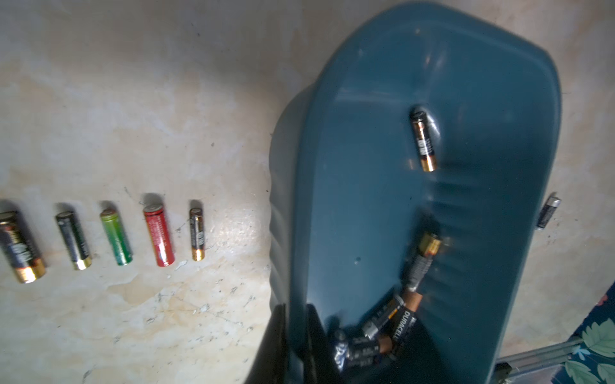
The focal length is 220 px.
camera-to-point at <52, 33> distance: 12cm
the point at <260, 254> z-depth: 21cm
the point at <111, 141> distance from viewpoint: 14cm
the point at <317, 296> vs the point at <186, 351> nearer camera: the point at <317, 296>
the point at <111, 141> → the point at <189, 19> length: 9cm
